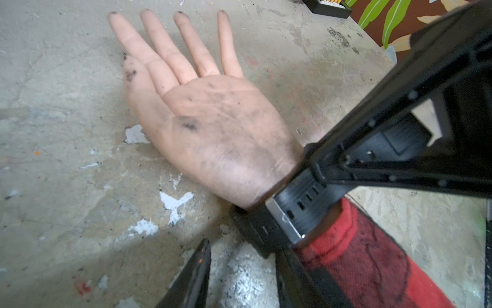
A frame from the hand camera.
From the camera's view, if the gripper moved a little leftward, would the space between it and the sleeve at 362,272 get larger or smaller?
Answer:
Larger
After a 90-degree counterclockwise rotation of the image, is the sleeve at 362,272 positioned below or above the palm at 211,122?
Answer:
Above
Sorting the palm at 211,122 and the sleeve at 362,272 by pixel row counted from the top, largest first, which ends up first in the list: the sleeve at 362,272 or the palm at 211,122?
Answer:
The sleeve
